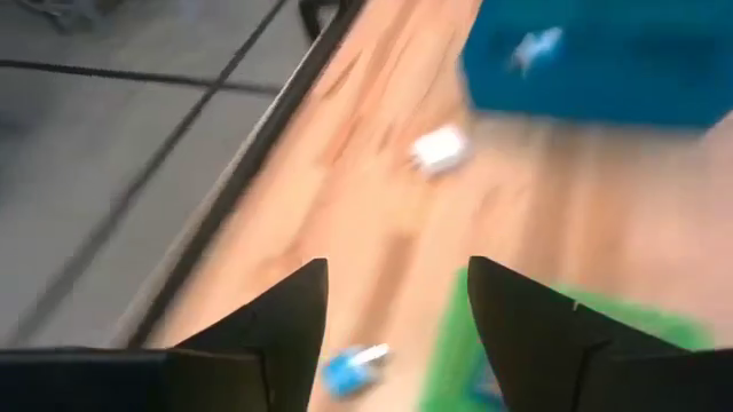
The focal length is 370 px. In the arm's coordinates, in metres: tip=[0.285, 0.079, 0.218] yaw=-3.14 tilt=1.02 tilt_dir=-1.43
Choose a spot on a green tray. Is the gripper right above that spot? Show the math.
Green tray: at (447, 389)
Spot straight below the gripper: (449, 409)
Error right in the picture: about 0.000 m
Error up in the picture: about 0.014 m
Picture right, in the arm's axes = (cos(yaw), sin(yaw)) = (cos(-3.14), sin(-3.14)) = (-1.000, -0.002)
Picture up, in the arm's axes = (-sin(yaw), cos(yaw)) = (0.002, -1.000)
Move = error right * picture right + error up * picture up = 0.000 * (-1.000, -0.002) + 0.014 * (0.002, -1.000) = (0.000, -0.014) m
New position = tip + move = (0.285, 0.079) + (0.000, -0.014) = (0.285, 0.065) m
Distance to move = sqrt(0.000^2 + (-0.014)^2) = 0.014 m
Lined up (within 0.02 m)? 0.014 < 0.02, so yes
